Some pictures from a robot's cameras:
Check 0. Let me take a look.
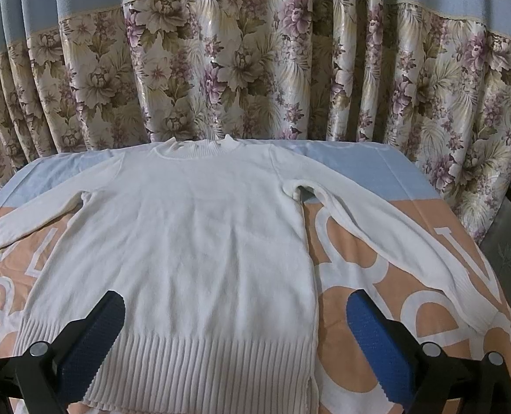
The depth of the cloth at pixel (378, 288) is 29.4 cm.
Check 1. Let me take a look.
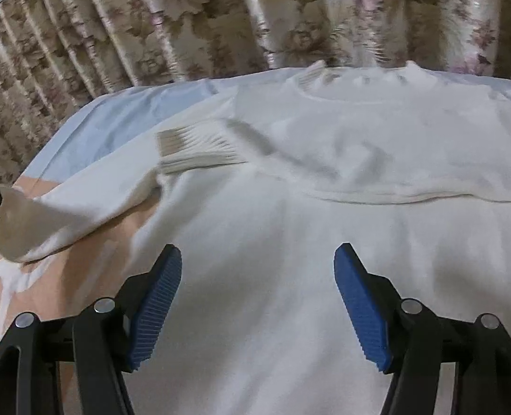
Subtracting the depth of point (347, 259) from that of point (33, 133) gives 98.5 cm.
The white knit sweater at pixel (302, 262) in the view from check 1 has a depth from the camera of 19.6 cm.
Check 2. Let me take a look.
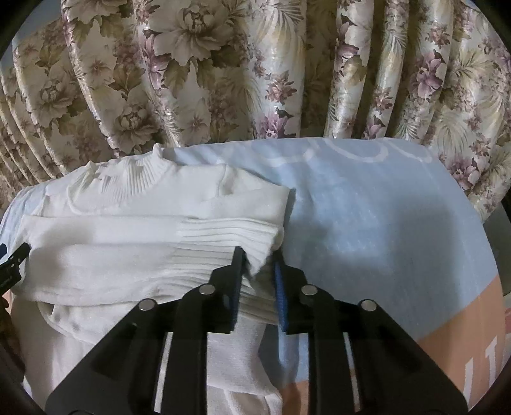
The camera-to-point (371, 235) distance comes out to 14.1 cm.
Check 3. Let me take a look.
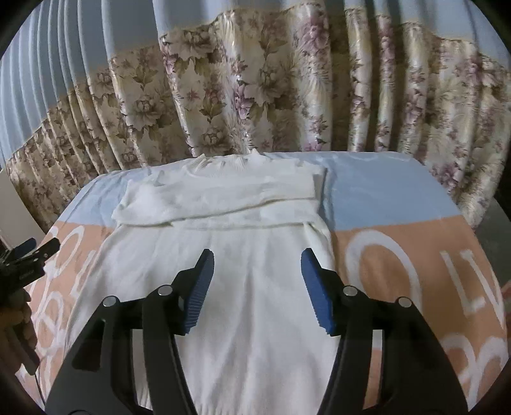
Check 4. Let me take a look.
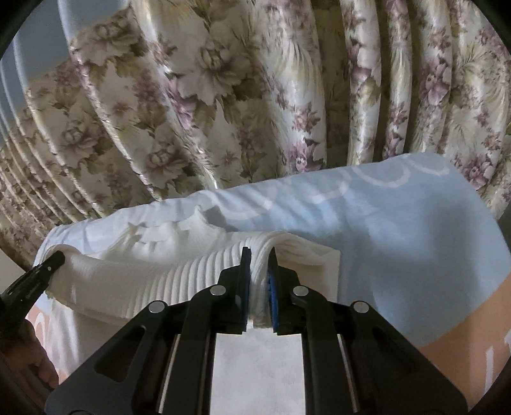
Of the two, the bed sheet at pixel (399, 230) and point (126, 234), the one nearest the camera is the bed sheet at pixel (399, 230).
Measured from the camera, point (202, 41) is 24.9 cm away.
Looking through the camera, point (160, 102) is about 39.8 cm away.
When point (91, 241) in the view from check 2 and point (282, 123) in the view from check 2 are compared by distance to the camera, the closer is point (91, 241) in the view from check 2.
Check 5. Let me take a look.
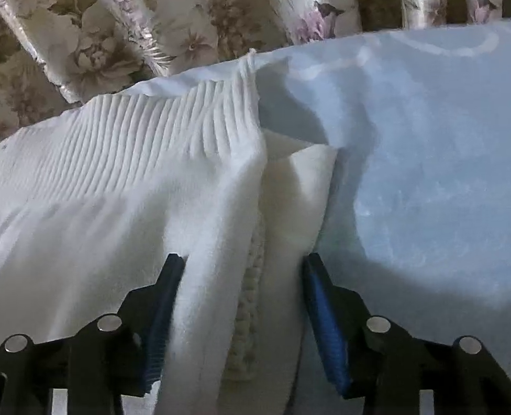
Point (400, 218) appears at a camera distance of 12.1 cm.
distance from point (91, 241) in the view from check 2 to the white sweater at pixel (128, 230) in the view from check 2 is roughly 5.2 cm
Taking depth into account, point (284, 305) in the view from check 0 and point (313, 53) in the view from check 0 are 67.3 cm apart.
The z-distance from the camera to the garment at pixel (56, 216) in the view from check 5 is 16.8 cm.
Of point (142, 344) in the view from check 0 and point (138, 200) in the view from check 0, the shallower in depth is point (142, 344) in the view from check 0.
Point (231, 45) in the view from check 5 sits 42.0 cm from the camera.
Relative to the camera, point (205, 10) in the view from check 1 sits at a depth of 53.0 cm.
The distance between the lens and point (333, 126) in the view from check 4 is 42.2 cm.
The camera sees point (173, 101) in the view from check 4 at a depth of 29.8 cm.
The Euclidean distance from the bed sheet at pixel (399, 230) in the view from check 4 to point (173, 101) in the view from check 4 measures 39.1 cm.
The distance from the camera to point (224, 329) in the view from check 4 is 6.5 cm.
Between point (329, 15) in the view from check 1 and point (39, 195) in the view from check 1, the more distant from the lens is point (329, 15) in the view from check 1.
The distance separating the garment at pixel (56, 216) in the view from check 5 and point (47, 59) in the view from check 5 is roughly 39.9 cm.
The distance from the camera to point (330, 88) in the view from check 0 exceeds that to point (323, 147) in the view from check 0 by 11.5 cm.
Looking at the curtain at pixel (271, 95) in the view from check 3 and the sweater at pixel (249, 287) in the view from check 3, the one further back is the curtain.
